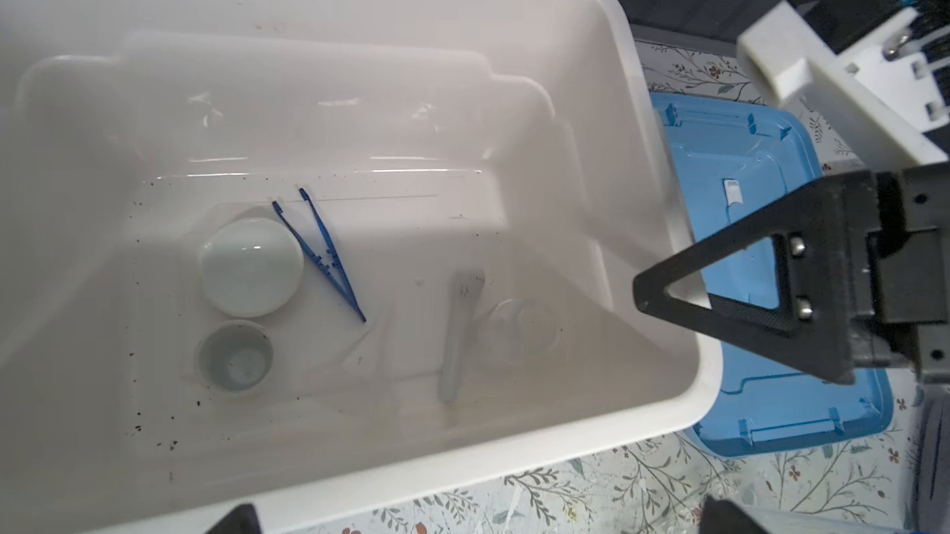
1. Across the image, toward the larger white dish at x=249, y=267, which way does the white pestle at x=455, y=342 need to go? Left or right?
Left
2. For the white pestle at x=455, y=342, the stationary target, which direction must the smaller white cup at x=234, y=356 be moved horizontally in the image?
Right
3. Moving left or right — which one takes the gripper toward the dark blue tweezers at x=325, y=260?
Left
4. would the gripper's fingertips end up beyond the larger white dish at x=249, y=267 after going 50 centimeters forward?
Yes
